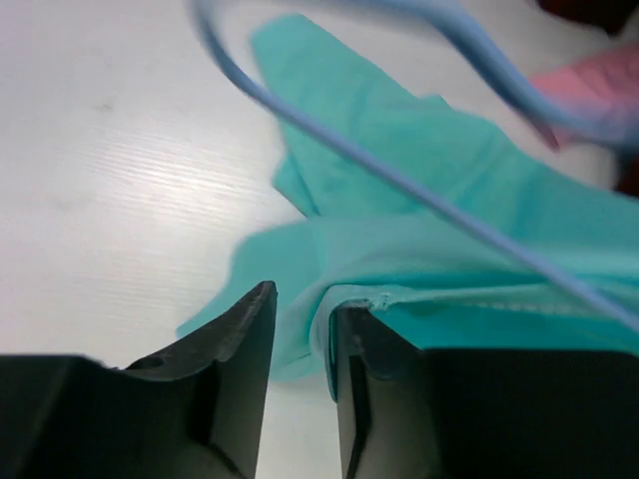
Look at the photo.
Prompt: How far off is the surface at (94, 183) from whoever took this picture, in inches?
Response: Approx. 12.3 inches.

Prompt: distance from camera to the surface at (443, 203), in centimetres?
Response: Approx. 33.7 centimetres.

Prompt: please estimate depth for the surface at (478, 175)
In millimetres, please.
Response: Approx. 341 millimetres.

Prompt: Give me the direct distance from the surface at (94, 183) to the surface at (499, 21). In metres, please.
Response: Approx. 0.407 metres.

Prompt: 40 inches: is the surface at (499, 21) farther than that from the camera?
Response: No.

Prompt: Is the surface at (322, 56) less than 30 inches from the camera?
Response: Yes.

